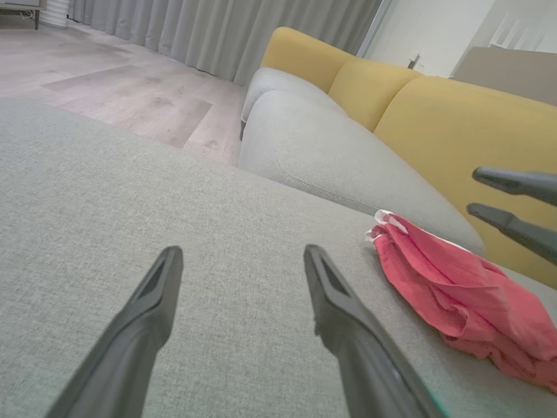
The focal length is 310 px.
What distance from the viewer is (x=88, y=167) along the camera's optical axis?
27.4 centimetres

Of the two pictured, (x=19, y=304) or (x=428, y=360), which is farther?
(x=428, y=360)

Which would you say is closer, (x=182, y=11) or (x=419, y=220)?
(x=419, y=220)

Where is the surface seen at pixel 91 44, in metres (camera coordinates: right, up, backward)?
(-1.544, 1.377, -2.467)

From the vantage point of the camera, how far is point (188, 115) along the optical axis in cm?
184.9

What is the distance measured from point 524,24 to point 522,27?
0.01m

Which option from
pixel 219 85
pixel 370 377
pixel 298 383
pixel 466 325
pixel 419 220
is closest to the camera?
pixel 370 377

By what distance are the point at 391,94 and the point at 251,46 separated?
7.367 feet

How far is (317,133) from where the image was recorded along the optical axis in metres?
0.91

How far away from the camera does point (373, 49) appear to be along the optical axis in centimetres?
306.4

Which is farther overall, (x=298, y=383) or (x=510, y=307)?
(x=510, y=307)

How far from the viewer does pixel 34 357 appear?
128mm

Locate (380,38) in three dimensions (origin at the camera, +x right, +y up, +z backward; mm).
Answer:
(912, 1530, -2989)

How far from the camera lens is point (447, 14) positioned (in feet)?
6.79

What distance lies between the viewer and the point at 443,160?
1.10 m

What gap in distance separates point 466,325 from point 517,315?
61mm

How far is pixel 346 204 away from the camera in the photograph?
650mm

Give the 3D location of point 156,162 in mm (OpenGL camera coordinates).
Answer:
(-138, 53, -341)

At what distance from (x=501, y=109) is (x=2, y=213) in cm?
117.7

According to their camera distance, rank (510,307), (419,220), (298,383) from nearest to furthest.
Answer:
(298,383)
(510,307)
(419,220)

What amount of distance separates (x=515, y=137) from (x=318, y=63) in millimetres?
2090

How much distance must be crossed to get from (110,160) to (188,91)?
229.4 centimetres

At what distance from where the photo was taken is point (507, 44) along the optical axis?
5.644 feet
